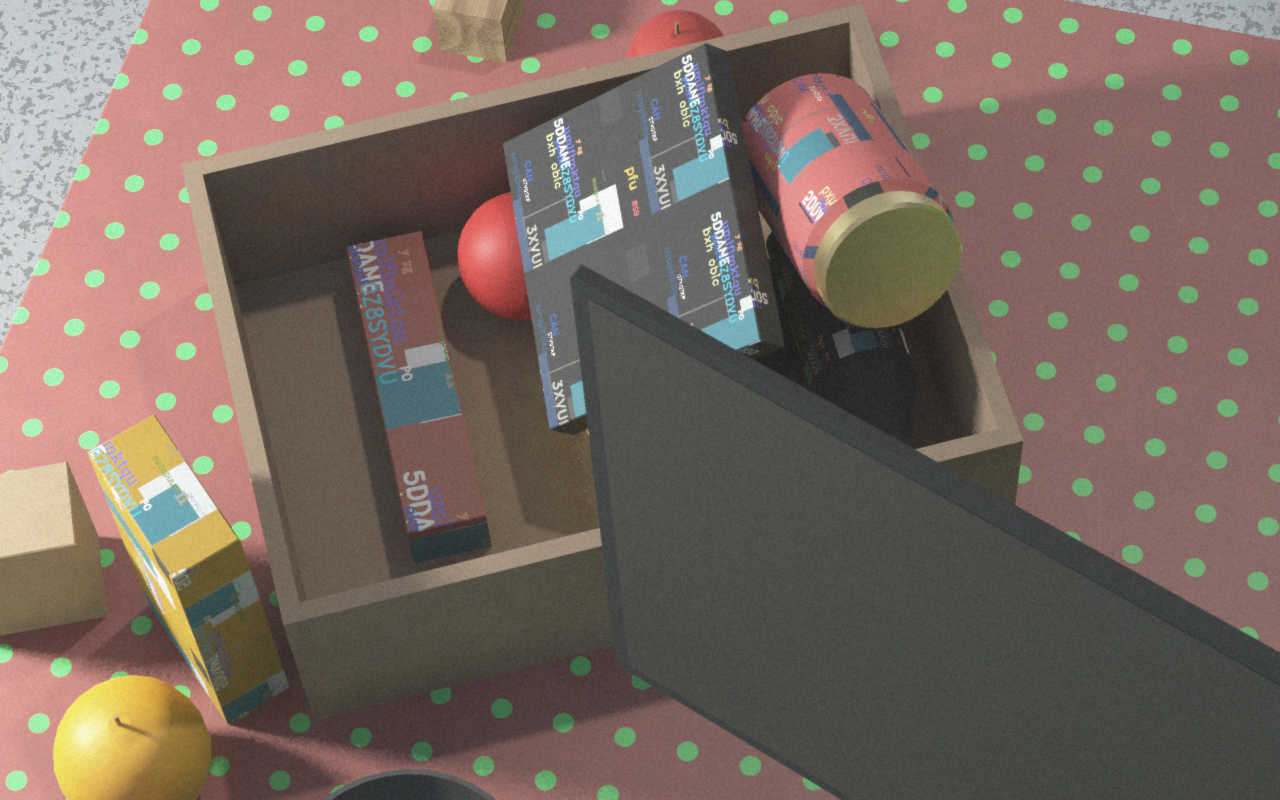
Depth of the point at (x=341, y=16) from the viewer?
197 cm

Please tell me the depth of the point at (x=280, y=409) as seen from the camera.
182 cm

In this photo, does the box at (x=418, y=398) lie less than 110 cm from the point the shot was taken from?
No

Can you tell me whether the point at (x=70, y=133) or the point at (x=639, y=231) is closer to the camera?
The point at (x=639, y=231)

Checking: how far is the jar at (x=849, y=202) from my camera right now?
164 cm

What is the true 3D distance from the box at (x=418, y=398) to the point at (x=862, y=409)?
25 cm

